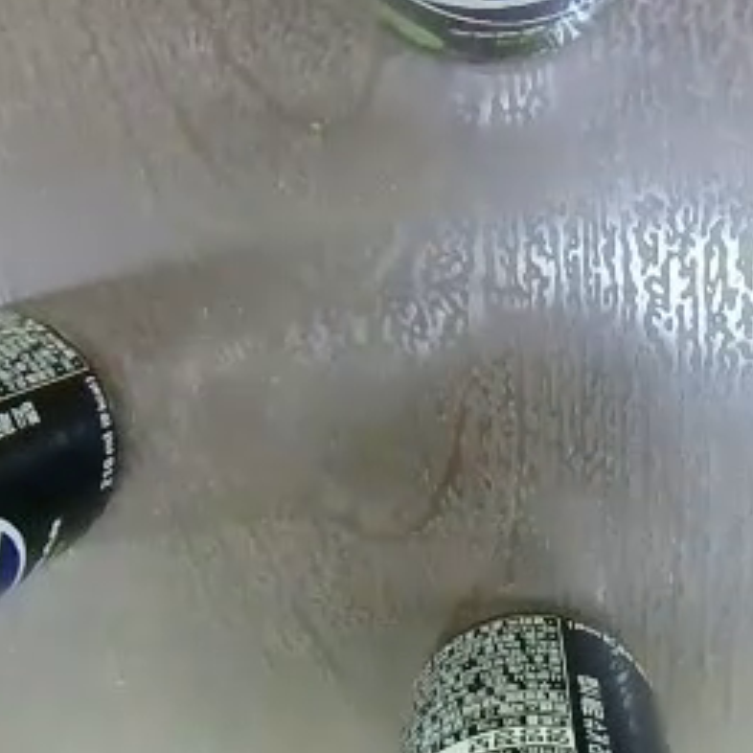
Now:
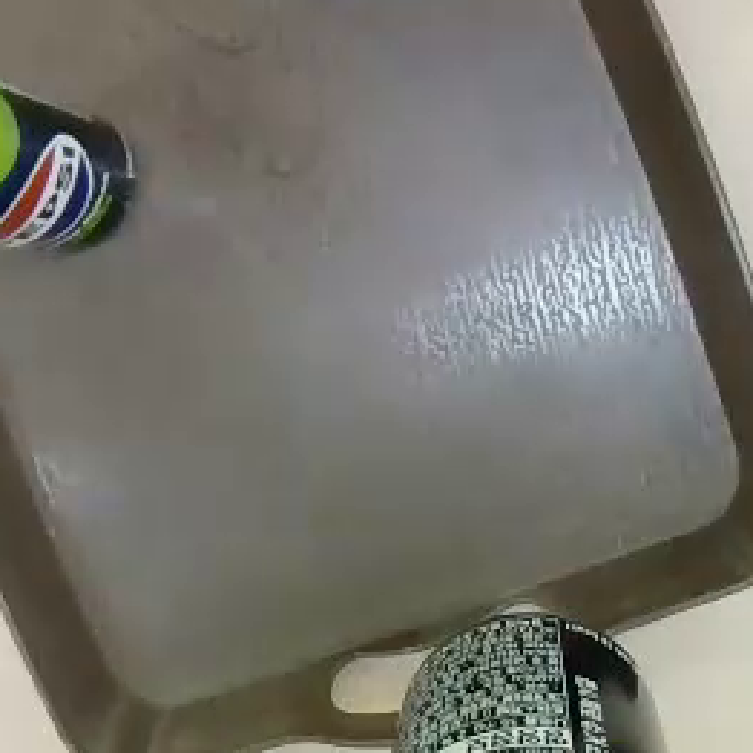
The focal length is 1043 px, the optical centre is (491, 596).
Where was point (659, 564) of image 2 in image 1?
out of view
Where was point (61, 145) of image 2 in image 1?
out of view
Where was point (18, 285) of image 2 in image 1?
out of view
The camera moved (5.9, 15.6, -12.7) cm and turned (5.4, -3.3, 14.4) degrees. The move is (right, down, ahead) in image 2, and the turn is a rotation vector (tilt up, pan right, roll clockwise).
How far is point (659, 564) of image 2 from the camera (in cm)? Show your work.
Match in image 1: out of view, so can't triangulate
Estimated depth ≈ 36.6 cm
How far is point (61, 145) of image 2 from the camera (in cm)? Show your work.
Match in image 1: out of view, so can't triangulate
Estimated depth ≈ 26.6 cm
